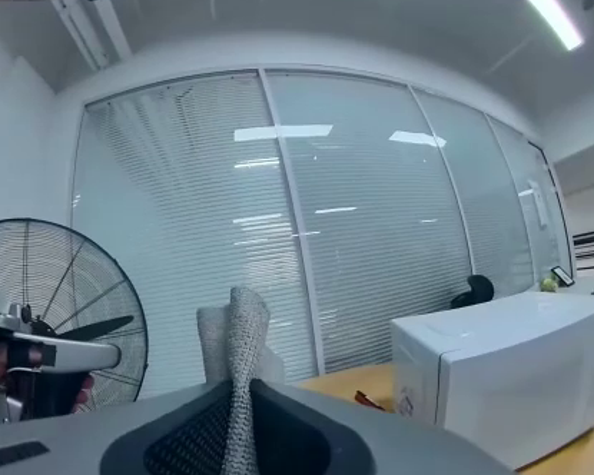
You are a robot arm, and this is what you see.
1. What distance separates the cloth at pixel [236, 389] from the camera?
1. 4 cm
2. 6 cm
3. 8 cm
3
2. Estimate the camera's range to the surface at [59, 378].
1. 9 cm
2. 3 cm
3. 5 cm
4. 16 cm
1
3. As seen in the photo, which lies farther from the camera: the surface at [246, 279] or the surface at [377, 186]?
1. the surface at [246, 279]
2. the surface at [377, 186]
2
4. 200 cm: is the surface at [112, 243] farther than that from the camera?
1. Yes
2. No
2
5. For my depth test, please say which of the surface at [381, 366] and the surface at [118, 285] is the farther object.
1. the surface at [381, 366]
2. the surface at [118, 285]
1
6. How far off is the surface at [294, 326] from whoever took this picture?
1. 40 cm
2. 87 cm
2
7. Tell me the distance between the cloth at pixel [236, 389] and the surface at [59, 378].
1. 12 cm
2. 8 cm
3. 19 cm
4. 6 cm
3
